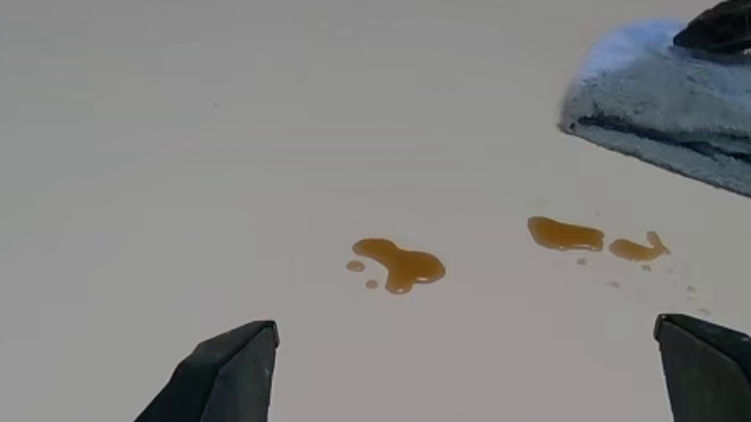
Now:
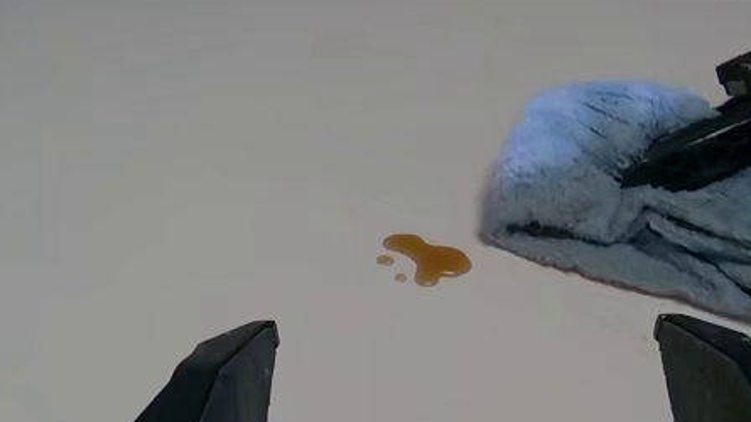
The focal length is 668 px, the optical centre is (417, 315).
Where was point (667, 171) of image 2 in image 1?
moved
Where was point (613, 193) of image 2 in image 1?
moved
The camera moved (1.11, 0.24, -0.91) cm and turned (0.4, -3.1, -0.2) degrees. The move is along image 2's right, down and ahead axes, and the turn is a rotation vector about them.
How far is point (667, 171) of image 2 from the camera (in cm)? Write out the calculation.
In image 1: it moved, so can't triangulate
Estimated depth: about 31.4 cm
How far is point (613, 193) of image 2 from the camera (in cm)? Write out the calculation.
In image 1: it moved, so can't triangulate
Estimated depth: about 31.5 cm
